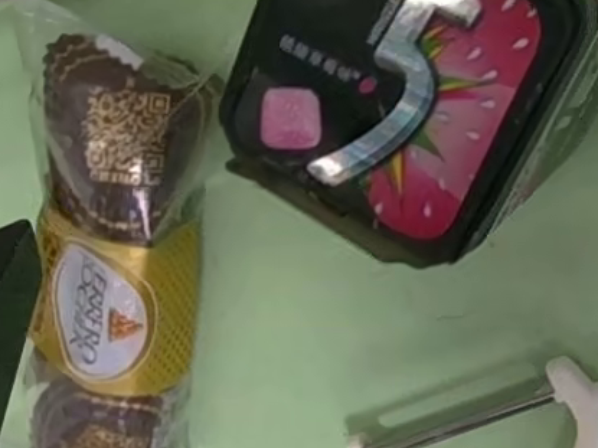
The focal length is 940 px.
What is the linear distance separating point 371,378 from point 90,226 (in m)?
0.078

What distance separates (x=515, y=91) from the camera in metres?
0.116

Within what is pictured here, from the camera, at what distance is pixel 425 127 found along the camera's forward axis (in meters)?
0.123

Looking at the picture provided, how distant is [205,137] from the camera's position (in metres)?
0.221

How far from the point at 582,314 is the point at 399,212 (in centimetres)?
9.3

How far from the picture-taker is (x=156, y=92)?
21.1cm

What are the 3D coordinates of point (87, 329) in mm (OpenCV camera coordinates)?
(-51, 25, 224)

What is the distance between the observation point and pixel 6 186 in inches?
10.77

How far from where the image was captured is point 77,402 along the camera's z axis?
9.18 inches

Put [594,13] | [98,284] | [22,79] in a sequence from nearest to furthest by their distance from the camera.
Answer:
1. [594,13]
2. [98,284]
3. [22,79]

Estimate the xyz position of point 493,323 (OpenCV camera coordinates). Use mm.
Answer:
(45, 23, 214)

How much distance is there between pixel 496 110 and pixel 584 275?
0.313ft

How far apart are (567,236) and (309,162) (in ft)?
0.298

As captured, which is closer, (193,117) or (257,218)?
(193,117)

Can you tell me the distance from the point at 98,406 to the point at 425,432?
0.081 meters

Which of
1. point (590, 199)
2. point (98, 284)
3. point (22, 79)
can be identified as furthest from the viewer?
point (22, 79)

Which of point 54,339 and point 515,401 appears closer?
point 515,401

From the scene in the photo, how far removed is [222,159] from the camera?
9.32 inches

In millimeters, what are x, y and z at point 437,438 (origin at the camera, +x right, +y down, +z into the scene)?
(34, 52, 224)

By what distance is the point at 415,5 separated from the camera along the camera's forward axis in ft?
0.391

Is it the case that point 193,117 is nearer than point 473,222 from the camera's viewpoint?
No

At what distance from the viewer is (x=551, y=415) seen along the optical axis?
212 mm

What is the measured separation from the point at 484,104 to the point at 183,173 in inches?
4.41
